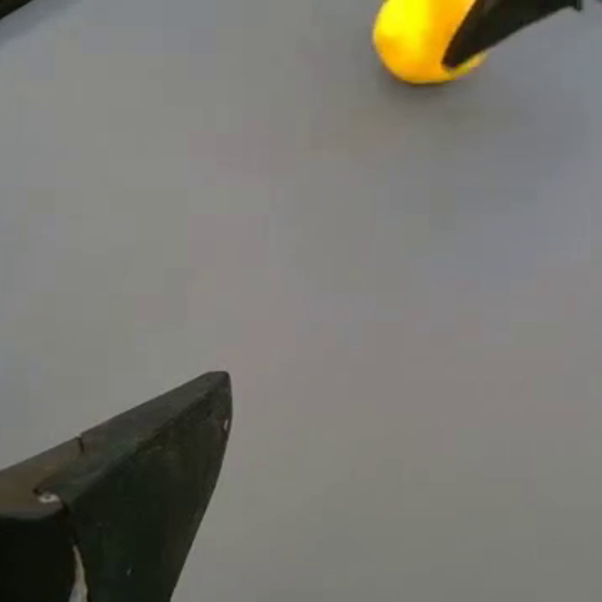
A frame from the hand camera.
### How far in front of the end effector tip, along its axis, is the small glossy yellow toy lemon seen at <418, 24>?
27.9 cm

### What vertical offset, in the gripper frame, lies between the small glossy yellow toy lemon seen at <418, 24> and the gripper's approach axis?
up by 10.6 cm

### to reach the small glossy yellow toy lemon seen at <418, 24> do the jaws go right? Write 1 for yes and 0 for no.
1

